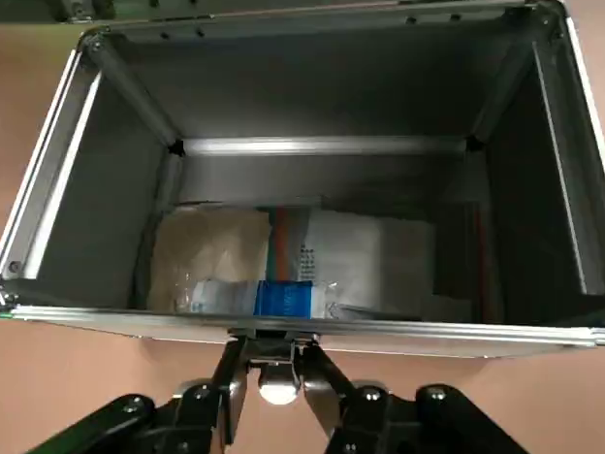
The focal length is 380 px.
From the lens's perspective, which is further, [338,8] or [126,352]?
[126,352]

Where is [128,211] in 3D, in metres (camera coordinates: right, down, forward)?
(-0.114, -0.010, 0.243)

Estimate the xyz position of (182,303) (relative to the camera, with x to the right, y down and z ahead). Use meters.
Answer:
(-0.079, 0.050, 0.246)

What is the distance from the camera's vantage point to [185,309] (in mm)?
244

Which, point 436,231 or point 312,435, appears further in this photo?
point 436,231

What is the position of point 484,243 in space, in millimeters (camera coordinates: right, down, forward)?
(123, 11, 254)

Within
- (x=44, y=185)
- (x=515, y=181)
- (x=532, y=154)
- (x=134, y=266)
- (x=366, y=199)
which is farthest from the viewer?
(x=366, y=199)

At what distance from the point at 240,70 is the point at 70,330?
0.219m

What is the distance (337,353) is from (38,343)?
216mm

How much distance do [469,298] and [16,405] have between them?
0.314m

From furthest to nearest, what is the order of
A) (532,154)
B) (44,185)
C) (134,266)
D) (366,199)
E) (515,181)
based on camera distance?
(366,199), (134,266), (515,181), (532,154), (44,185)

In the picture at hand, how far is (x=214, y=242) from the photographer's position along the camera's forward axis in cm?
26.2

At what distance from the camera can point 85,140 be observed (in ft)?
0.648

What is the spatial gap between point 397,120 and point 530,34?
0.306 ft

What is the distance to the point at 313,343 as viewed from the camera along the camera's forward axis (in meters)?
0.145

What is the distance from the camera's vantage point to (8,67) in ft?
1.249

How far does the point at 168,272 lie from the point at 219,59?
141 mm

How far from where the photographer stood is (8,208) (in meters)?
0.317

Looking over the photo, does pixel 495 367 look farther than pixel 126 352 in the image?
No

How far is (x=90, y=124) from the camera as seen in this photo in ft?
0.659

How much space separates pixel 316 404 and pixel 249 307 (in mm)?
119

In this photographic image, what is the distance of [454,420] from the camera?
9.2 cm

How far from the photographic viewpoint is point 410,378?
0.232m
